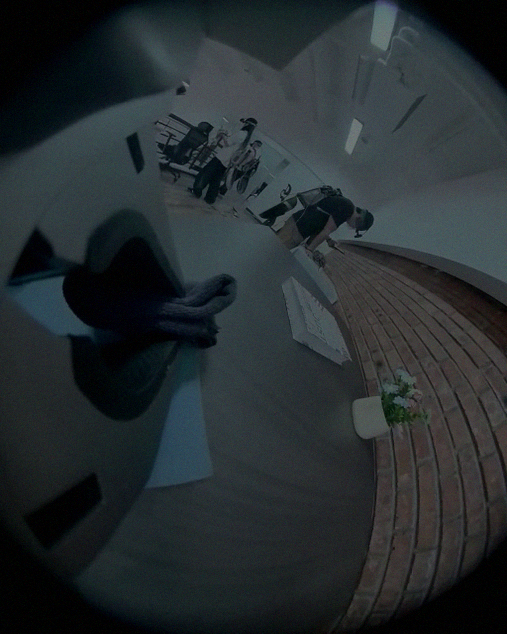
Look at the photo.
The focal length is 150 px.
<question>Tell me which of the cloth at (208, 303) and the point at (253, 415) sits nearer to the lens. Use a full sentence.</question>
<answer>Of the point at (253, 415) and the cloth at (208, 303), the one nearer the lens is the cloth at (208, 303).</answer>
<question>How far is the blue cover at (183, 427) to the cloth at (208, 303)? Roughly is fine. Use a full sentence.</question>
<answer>The real-world distance between the blue cover at (183, 427) and the cloth at (208, 303) is approximately 9 cm.</answer>
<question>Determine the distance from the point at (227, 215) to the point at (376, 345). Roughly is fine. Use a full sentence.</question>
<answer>As the crow flies, the point at (227, 215) to the point at (376, 345) is 327 cm.</answer>
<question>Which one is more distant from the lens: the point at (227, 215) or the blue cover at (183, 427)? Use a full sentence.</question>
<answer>Of the two, the point at (227, 215) and the blue cover at (183, 427), the farther is the point at (227, 215).</answer>
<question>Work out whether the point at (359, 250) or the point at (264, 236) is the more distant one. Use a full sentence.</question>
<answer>From the camera's viewpoint, the farther of the point at (359, 250) and the point at (264, 236) is the point at (359, 250).</answer>
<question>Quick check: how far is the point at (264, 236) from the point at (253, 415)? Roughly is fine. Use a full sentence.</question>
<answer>In the real scene, the point at (264, 236) and the point at (253, 415) are separated by 61 cm, point to point.</answer>
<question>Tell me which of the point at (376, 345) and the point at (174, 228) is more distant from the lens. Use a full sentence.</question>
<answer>Depth comparison of the point at (376, 345) and the point at (174, 228): the farther is the point at (376, 345).</answer>
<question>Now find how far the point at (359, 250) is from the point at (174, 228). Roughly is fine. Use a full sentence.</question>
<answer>Measured in 3D, the distance from the point at (174, 228) to the point at (359, 250) is 263 cm.</answer>
